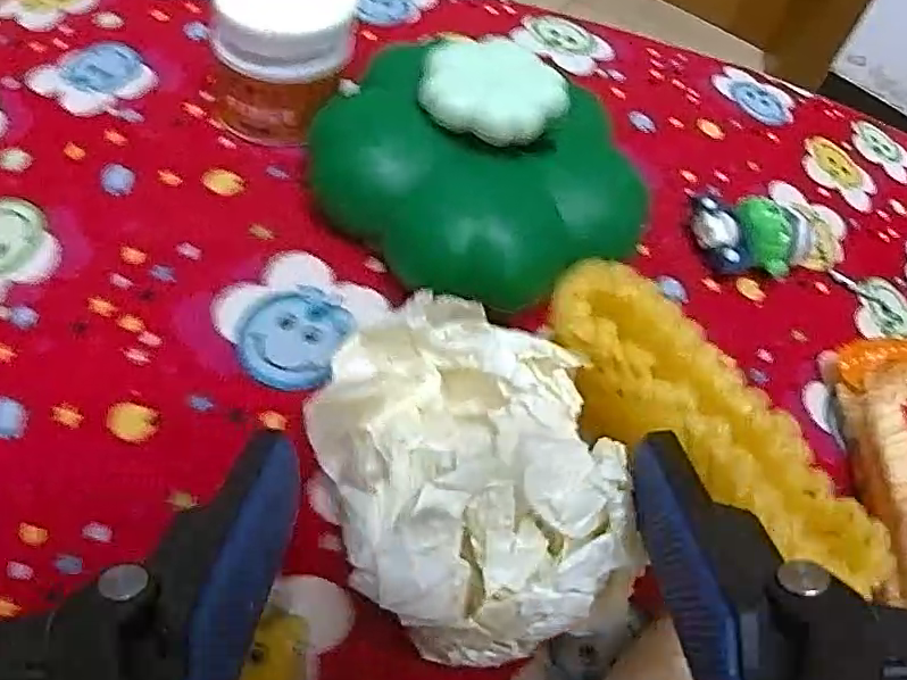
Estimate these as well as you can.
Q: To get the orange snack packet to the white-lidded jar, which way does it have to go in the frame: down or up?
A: Up.
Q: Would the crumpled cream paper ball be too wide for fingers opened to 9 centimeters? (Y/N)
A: N.
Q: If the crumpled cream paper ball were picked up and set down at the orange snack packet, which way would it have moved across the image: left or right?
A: Right.
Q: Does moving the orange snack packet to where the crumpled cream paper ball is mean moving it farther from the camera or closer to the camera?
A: Closer.
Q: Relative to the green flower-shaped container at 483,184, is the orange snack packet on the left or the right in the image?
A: Right.
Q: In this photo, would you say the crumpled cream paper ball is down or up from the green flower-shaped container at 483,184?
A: Down.
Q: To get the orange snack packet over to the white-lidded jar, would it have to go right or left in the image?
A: Left.
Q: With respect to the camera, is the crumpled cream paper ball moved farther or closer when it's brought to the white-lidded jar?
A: Farther.
